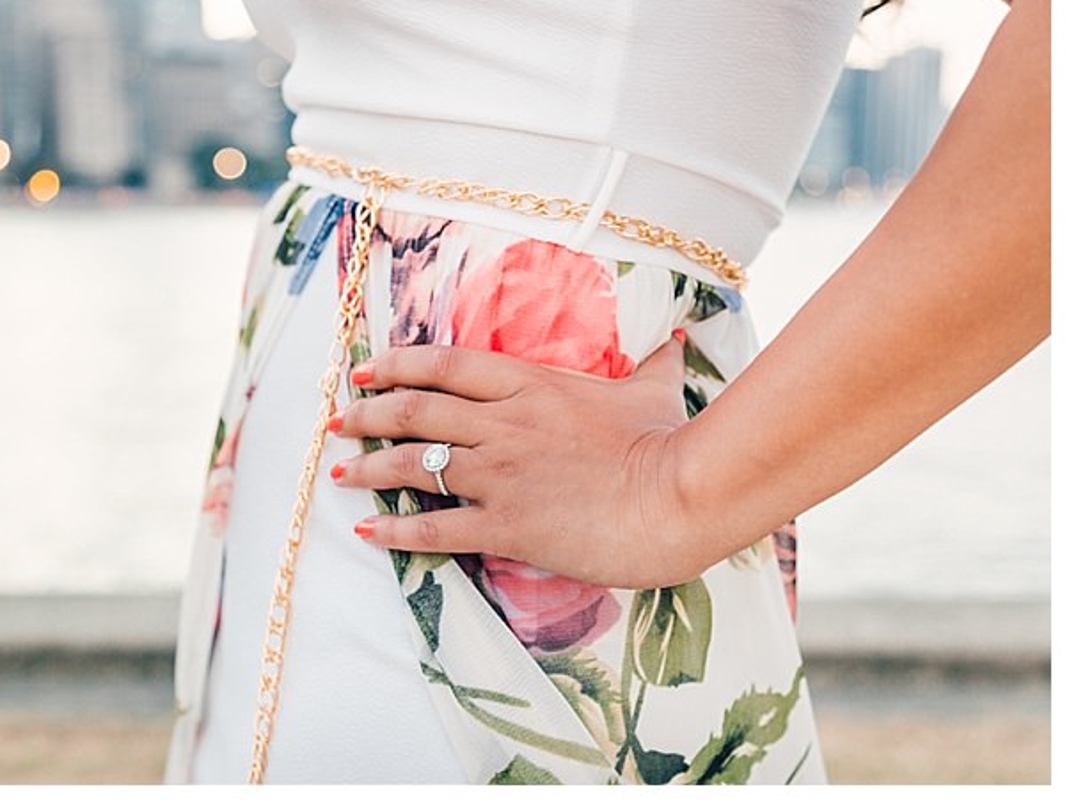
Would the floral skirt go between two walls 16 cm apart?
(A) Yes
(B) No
B
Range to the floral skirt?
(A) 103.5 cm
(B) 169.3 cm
A
